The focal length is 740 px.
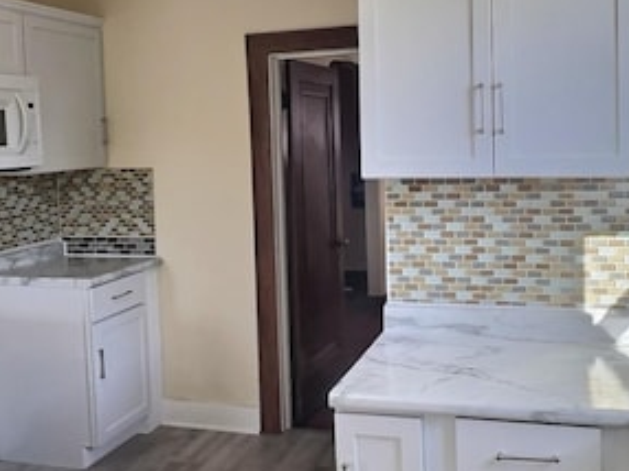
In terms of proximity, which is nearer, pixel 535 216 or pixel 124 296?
pixel 535 216

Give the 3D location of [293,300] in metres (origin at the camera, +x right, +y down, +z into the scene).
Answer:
(-0.10, 0.33, 3.91)

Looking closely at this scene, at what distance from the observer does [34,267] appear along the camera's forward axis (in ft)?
12.7

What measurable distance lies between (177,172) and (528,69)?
2.33 m

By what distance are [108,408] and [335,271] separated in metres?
1.46

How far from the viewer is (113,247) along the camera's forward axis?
4077 mm

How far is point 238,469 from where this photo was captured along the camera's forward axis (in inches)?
139

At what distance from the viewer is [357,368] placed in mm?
2045

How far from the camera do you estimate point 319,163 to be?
13.8 ft

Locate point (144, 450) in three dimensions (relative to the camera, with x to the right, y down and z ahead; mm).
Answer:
(-827, 1037, 3779)

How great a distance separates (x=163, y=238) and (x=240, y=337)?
664 millimetres

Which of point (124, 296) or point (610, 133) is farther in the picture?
point (124, 296)

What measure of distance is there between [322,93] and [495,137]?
232 centimetres

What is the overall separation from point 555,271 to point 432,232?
0.40 meters

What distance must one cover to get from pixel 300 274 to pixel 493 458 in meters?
2.24

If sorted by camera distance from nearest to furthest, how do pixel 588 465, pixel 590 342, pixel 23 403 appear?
pixel 588 465
pixel 590 342
pixel 23 403

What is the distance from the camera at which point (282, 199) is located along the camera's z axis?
12.5 feet

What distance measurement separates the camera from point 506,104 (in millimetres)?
1992

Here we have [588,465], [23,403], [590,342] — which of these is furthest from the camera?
[23,403]

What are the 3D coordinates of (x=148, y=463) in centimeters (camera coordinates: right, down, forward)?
(-77, 106, 364)

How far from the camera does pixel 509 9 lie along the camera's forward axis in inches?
77.0

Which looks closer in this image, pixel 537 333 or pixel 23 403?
pixel 537 333

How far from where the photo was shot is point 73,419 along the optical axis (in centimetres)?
358
